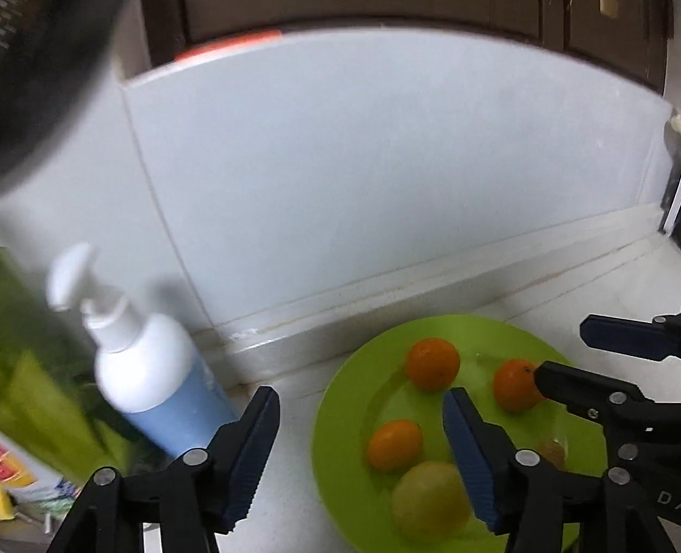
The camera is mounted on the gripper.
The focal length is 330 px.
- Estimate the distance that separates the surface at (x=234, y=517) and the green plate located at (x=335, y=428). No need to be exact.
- 16 cm
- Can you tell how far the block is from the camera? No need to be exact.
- This photo doesn't show any block.
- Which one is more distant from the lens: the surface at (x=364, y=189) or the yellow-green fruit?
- the surface at (x=364, y=189)
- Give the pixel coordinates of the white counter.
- (x=289, y=525)
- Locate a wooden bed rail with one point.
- I can't find the wooden bed rail in this picture.
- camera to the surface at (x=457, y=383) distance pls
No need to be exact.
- 24 cm
